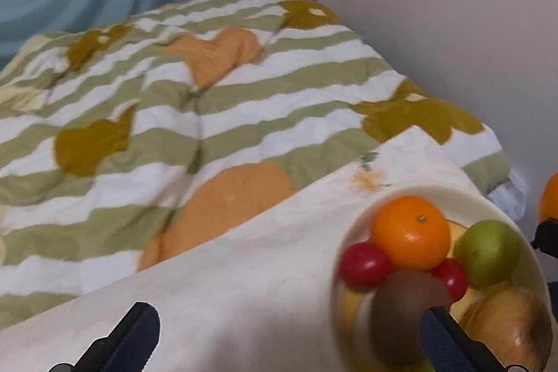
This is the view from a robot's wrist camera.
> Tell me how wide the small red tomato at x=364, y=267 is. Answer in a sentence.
The estimated width of the small red tomato at x=364, y=267 is 31 mm.
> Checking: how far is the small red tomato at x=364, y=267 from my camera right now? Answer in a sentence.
Seen from the camera, the small red tomato at x=364, y=267 lies at a depth of 187 mm.
